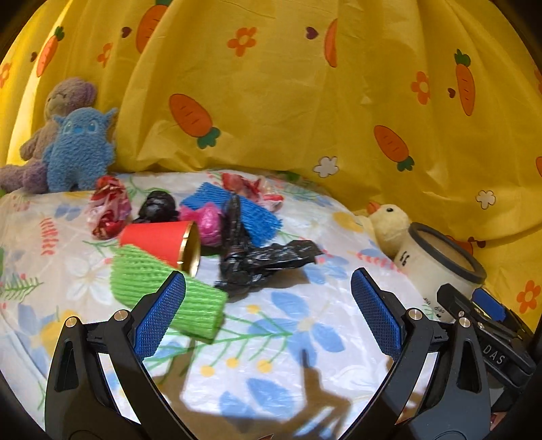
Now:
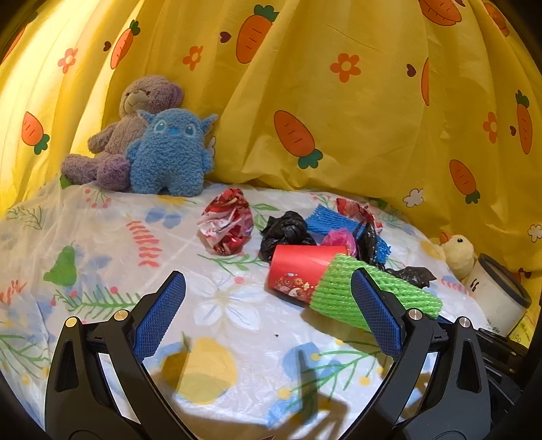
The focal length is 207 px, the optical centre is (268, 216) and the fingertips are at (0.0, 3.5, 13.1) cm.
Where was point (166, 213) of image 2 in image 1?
[70, 208]
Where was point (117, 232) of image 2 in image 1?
[32, 230]
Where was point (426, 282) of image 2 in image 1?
[311, 258]
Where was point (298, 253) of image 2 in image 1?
[145, 230]
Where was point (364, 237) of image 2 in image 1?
[227, 209]
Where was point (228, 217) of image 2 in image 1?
[104, 204]
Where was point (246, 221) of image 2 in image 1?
[122, 205]
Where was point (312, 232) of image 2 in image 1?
[190, 210]
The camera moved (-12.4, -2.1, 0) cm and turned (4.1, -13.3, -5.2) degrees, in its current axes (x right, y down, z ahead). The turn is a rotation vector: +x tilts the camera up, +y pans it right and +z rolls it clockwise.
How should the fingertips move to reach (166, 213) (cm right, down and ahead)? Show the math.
Match in image 1: (70, 208)
Lens distortion: too large to triangulate
Depth by eye ≈ 32.7 cm
Right of the camera ≈ -17.6 cm
Down from the camera ≈ -0.4 cm
From the fingertips = (right, down, depth) − fingertips = (-17.6, -0.4, 32.7) − (0.0, 3.5, 13.1) = (-17.6, -3.9, 19.6) cm
Is that point where the fingertips would close? no
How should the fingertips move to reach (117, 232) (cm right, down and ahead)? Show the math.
Match in image 1: (32, 230)
Lens distortion: too large to triangulate
Depth by eye ≈ 25.1 cm
Right of the camera ≈ -22.7 cm
Down from the camera ≈ 2.5 cm
From the fingertips = (right, down, depth) − fingertips = (-22.7, 2.5, 25.1) − (0.0, 3.5, 13.1) = (-22.7, -1.0, 12.0) cm
Is that point where the fingertips would close? no
